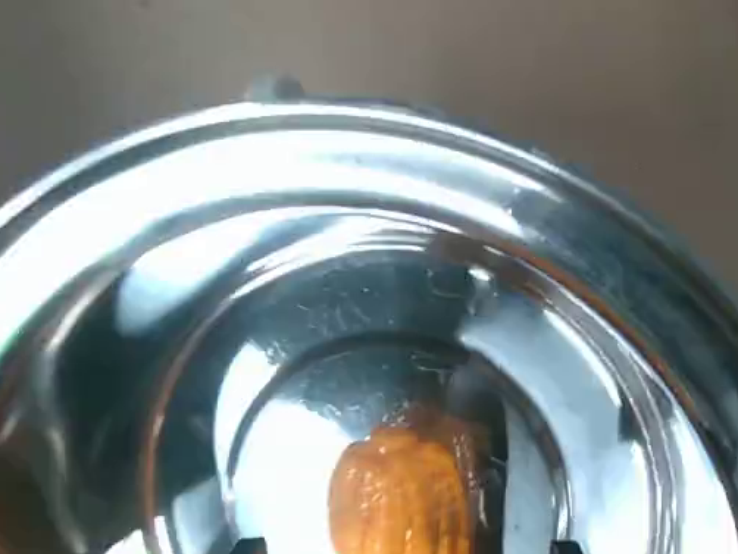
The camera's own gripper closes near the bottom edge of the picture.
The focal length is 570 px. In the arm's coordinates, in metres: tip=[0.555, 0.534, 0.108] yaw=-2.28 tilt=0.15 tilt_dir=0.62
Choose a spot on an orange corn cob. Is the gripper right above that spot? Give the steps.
Orange corn cob: pixel (406, 528)
Spot straight below the gripper: (421, 532)
Gap right in the image ≈ -0.004 m
Gap up in the image ≈ 0.002 m
Image right, in the arm's axes = (cos(yaw), sin(yaw)) = (cos(-2.28), sin(-2.28)) = (-0.651, -0.759)
Image up, in the arm's axes = (-sin(yaw), cos(yaw)) = (0.759, -0.651)
Move = gap right * image right + gap up * image up = -0.004 * (-0.651, -0.759) + 0.002 * (0.759, -0.651) = (0.004, 0.002) m
New position = tip + move = (0.555, 0.534) + (0.004, 0.002) = (0.559, 0.536) m
Distance to move = sqrt(0.004^2 + 0.002^2) = 0.004 m
Lined up (within 0.02 m)? 0.004 < 0.02, so yes
